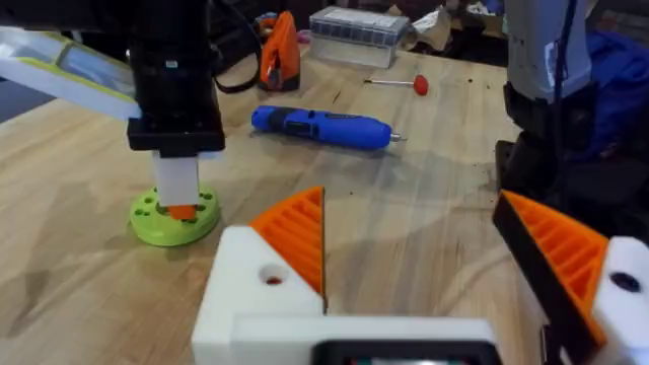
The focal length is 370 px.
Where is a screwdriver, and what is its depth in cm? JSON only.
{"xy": [359, 132], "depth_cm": 51.1}
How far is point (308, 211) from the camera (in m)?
0.170
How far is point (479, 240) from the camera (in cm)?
40.3
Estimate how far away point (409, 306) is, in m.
0.331
